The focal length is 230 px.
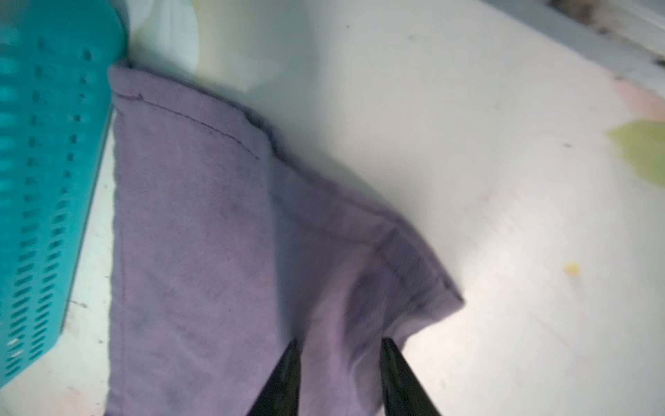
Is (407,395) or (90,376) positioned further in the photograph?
(90,376)

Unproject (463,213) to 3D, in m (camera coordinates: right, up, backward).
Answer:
(0.051, 0.000, -0.093)

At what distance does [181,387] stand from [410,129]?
0.23m

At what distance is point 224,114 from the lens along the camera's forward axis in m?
0.11

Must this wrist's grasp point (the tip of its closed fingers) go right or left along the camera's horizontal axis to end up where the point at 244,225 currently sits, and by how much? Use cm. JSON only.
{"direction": "left", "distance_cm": 4.8}

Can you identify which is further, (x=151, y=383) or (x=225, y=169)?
(x=151, y=383)

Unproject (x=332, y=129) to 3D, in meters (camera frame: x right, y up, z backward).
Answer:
(-0.001, 0.035, -0.102)

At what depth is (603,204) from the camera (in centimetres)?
8.0

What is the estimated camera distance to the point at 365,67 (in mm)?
93

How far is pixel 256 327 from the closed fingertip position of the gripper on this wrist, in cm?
6.2

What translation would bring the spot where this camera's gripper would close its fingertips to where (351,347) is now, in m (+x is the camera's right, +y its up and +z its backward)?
(0.009, -0.016, -0.030)

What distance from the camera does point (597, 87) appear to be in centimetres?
7.4

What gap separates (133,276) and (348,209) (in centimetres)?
16.3

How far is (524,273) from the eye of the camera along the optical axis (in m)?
0.09

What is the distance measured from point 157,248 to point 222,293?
5.3 centimetres

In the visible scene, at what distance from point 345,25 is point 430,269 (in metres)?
0.10

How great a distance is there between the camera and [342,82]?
96 millimetres

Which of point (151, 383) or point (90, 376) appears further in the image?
point (90, 376)

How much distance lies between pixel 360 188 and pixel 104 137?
0.495 ft

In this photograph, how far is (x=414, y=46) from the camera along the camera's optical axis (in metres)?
0.09

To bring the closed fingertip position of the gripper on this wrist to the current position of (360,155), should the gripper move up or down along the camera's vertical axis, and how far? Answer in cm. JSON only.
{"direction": "up", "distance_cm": 7.4}

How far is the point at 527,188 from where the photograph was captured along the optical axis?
0.09 metres

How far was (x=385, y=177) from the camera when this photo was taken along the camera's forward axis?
99 millimetres

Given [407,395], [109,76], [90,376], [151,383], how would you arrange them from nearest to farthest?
[407,395], [109,76], [151,383], [90,376]

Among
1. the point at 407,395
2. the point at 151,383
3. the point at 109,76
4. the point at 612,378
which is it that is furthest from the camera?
the point at 151,383

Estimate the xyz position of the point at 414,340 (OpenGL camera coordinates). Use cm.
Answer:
(3.7, -5.6, -11.1)

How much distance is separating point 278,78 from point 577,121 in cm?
11.2
